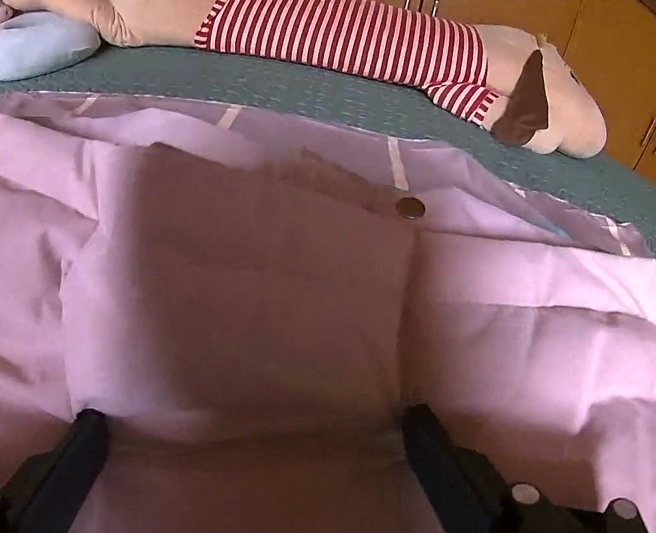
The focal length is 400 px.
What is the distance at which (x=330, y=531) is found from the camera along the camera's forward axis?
9.8 cm

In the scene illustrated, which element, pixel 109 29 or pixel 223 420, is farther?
pixel 109 29

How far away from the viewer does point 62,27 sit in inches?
20.44

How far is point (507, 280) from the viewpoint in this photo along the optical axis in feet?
0.520

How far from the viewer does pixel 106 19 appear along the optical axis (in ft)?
1.940

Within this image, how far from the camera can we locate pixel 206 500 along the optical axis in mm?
95

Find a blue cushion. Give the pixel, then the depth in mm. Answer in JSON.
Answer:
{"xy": [33, 46], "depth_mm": 478}

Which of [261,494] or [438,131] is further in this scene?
[438,131]

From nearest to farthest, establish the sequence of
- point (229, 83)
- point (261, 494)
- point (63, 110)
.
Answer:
point (261, 494) → point (63, 110) → point (229, 83)

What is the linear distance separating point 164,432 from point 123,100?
499 mm

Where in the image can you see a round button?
[408, 207]

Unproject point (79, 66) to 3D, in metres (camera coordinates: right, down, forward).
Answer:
(-0.426, -0.380, 0.562)

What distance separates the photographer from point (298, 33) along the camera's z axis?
25.69 inches

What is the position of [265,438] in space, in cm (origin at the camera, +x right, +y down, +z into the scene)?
(-1.8, 5.1, 11.2)

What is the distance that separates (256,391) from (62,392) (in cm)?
6.8

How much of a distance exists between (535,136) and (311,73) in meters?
0.416

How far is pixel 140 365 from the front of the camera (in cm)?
10.2

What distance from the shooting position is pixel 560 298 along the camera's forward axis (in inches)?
6.23

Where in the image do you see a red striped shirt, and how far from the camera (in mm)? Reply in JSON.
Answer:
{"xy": [348, 36], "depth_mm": 656}

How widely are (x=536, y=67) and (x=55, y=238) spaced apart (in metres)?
0.786
